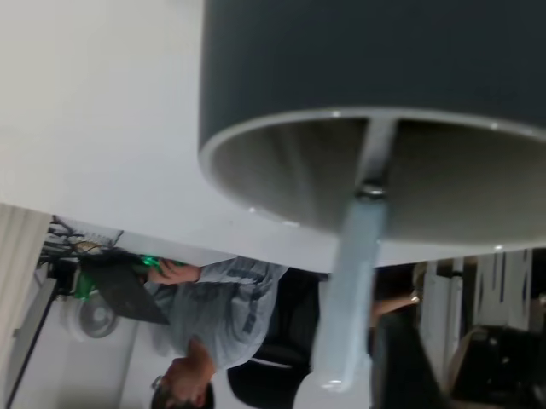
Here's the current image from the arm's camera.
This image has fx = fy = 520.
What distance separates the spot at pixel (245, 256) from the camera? The camera is 77.4 cm from the spot at pixel (245, 256).
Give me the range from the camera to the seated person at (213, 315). 193.9 cm from the camera.
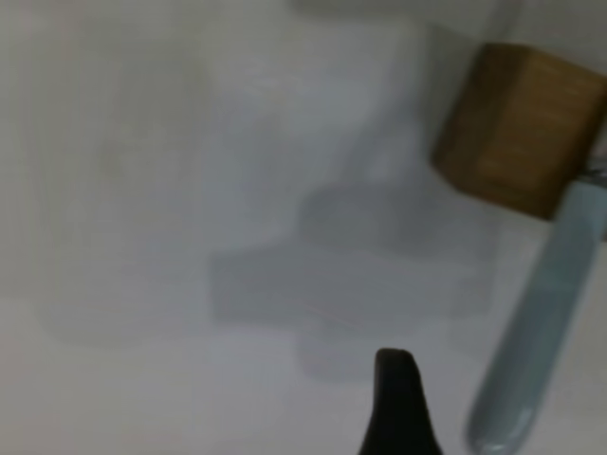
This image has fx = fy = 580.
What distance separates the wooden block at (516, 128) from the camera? The camera is 12.2 cm from the wooden block at (516, 128).
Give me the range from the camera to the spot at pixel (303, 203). 15.4 cm from the camera.
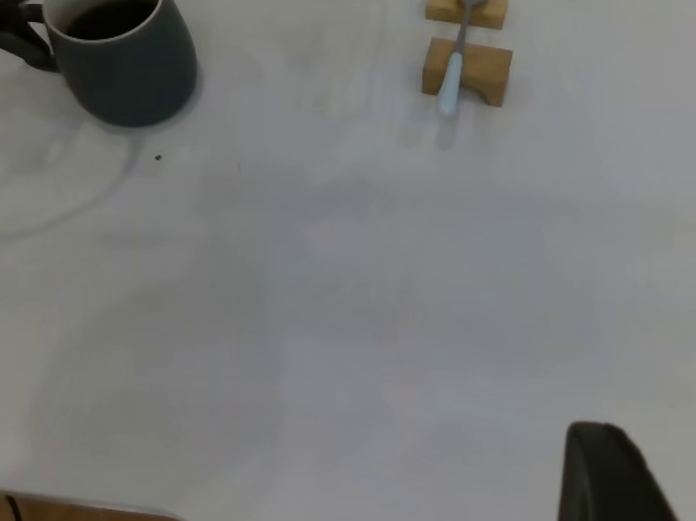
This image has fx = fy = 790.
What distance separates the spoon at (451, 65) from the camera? The camera is 54.5 cm from the spoon at (451, 65).
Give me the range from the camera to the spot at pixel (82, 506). 45.2 cm from the camera.
